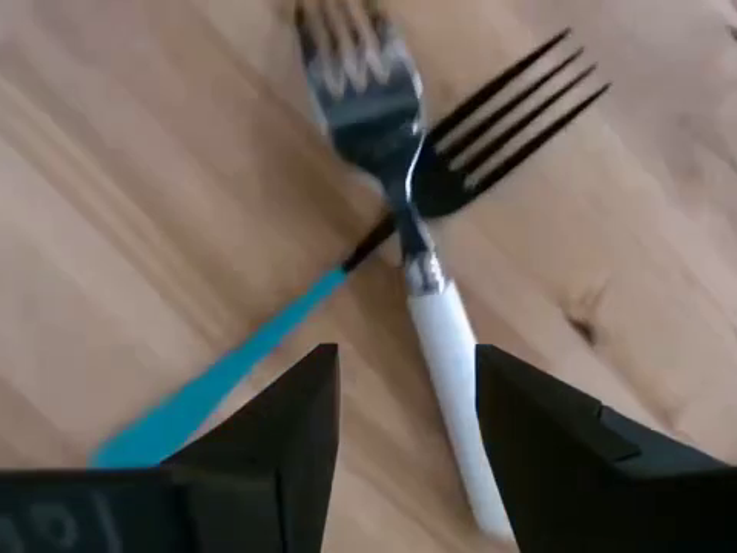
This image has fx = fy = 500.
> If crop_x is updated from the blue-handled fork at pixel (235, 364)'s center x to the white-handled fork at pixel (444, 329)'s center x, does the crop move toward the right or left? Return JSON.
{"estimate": "right"}
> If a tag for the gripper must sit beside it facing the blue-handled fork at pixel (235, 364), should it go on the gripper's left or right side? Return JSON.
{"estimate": "left"}
